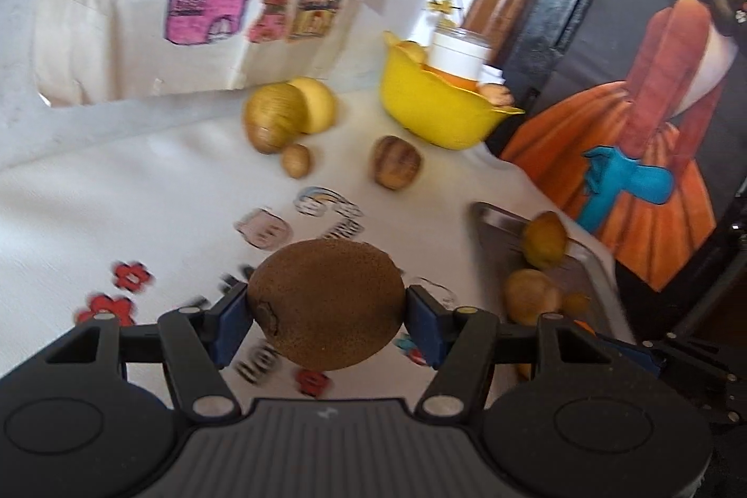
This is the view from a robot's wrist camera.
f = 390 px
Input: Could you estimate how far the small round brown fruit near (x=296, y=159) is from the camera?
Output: Roughly 311 millimeters from the viewpoint.
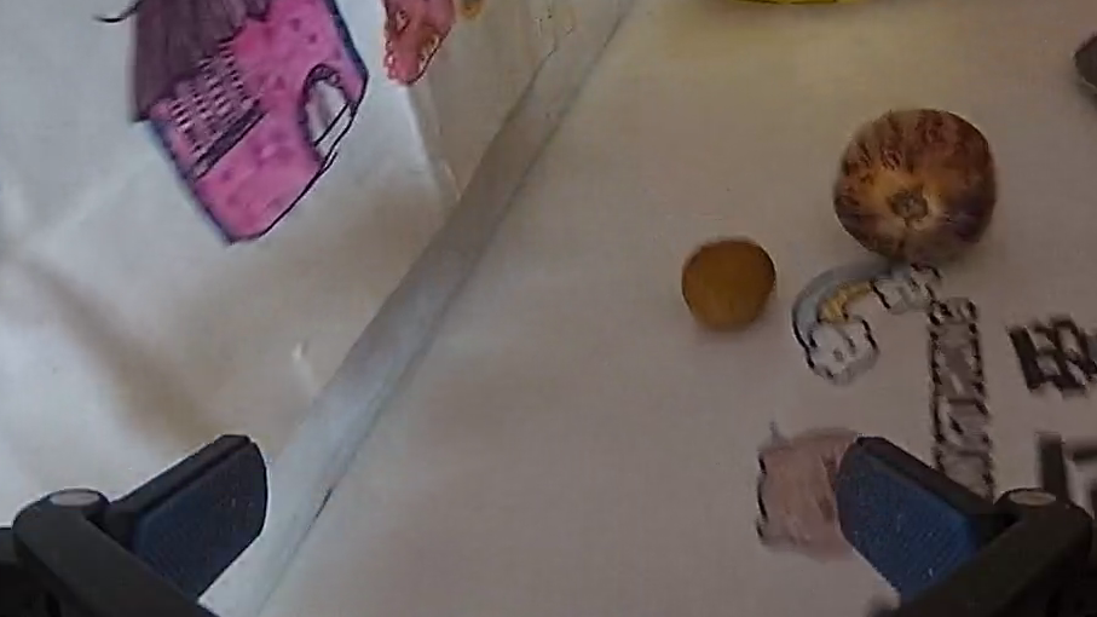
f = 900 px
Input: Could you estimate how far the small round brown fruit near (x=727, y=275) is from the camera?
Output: Roughly 256 millimeters from the viewpoint.
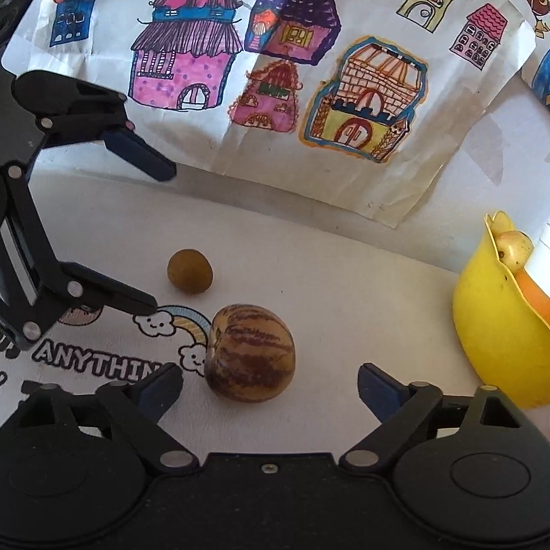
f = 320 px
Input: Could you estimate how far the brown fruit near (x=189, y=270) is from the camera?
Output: Roughly 188 millimeters from the viewpoint.
